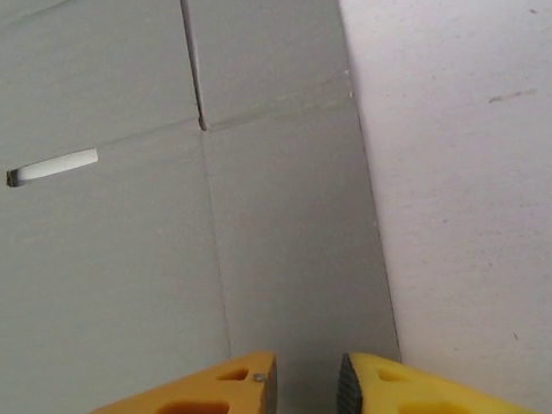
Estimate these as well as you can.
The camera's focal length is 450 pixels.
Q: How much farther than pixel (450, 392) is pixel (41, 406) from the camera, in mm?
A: 57
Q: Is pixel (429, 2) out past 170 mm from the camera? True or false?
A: false
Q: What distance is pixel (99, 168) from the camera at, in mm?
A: 121
